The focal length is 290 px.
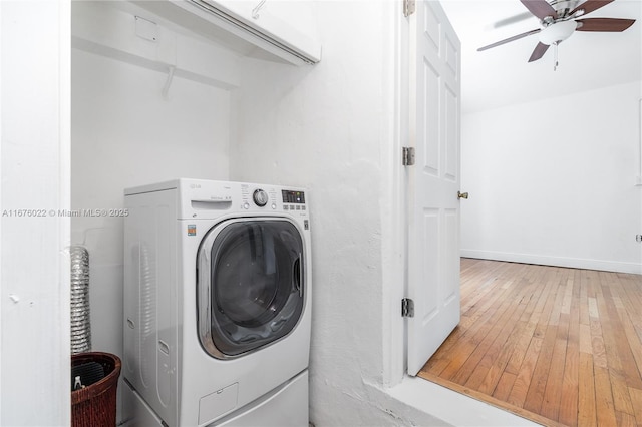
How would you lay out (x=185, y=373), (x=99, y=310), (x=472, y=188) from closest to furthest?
(x=185, y=373) → (x=99, y=310) → (x=472, y=188)

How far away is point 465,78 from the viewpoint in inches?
143

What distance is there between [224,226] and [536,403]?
1421mm

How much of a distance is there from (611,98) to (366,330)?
15.8 feet

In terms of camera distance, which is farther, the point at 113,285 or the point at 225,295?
the point at 113,285

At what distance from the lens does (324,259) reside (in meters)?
1.46

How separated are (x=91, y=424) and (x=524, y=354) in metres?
2.01

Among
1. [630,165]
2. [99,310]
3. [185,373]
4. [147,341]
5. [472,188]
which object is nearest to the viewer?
[185,373]

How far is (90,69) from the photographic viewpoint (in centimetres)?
151

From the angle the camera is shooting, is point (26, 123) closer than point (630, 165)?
Yes

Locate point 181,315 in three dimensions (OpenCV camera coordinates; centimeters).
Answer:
(-48, 35, 99)

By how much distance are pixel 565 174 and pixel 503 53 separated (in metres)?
2.21

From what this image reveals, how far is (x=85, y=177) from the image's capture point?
149 centimetres

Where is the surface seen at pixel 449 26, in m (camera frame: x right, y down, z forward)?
(0.78, -1.14, 1.77)

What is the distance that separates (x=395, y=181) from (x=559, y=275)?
3655mm

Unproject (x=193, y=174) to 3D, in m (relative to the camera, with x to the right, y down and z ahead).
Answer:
(-0.85, -0.26, 1.92)

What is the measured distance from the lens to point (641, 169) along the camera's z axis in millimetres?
3619

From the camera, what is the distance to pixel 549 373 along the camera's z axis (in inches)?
54.7

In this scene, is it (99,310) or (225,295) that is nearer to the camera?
(225,295)

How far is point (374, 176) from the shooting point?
1.28m

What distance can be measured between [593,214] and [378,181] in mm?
4351

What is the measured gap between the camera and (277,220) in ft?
4.26

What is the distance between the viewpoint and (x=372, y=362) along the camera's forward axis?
50.7 inches
